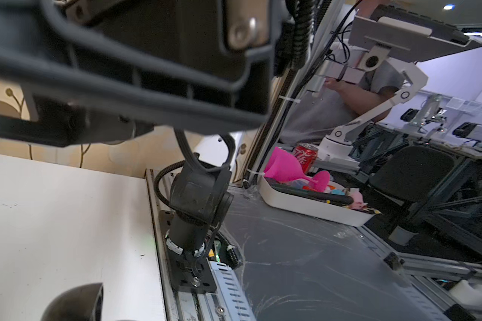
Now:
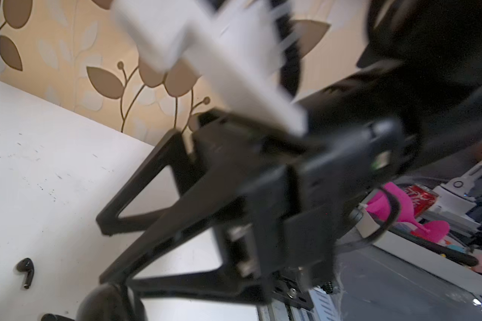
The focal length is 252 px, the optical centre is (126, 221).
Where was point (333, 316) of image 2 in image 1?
[236, 290]
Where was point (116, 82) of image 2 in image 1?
[10, 109]
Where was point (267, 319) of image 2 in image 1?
[174, 314]
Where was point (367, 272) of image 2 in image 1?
[268, 236]
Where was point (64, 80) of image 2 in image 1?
out of view
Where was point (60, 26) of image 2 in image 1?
out of view
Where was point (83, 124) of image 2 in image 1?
out of view
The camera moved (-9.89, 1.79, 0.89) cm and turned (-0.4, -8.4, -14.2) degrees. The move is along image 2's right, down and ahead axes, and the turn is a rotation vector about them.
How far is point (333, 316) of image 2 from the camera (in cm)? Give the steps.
In image 1: (236, 290)
Lens distortion: small, but non-square pixels can throw off triangulation
Depth by eye: about 36.1 cm
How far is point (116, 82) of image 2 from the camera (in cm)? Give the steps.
In image 1: (10, 109)
Lens distortion: small, but non-square pixels can throw off triangulation
Depth by eye: about 65.9 cm
